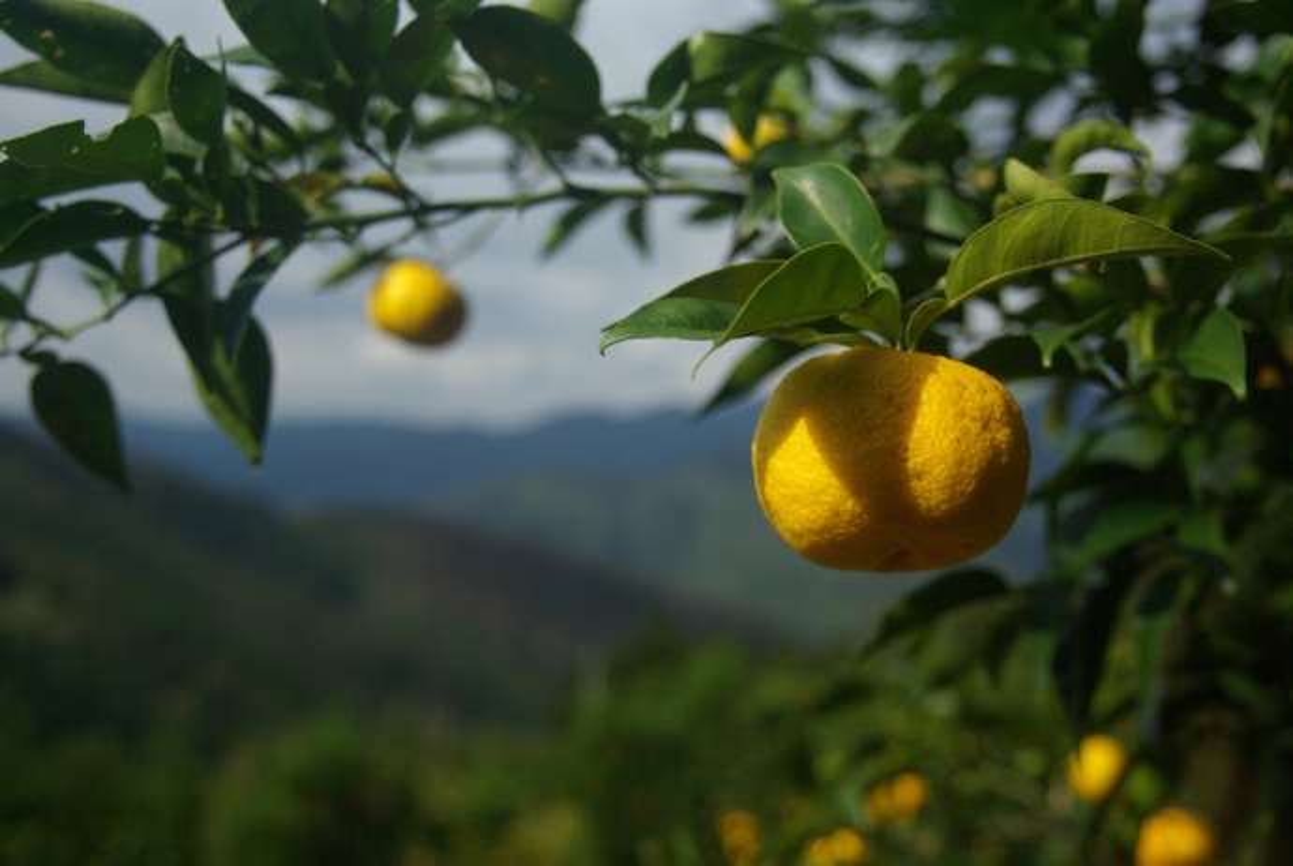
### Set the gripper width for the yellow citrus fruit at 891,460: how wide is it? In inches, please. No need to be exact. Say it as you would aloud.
Three inches

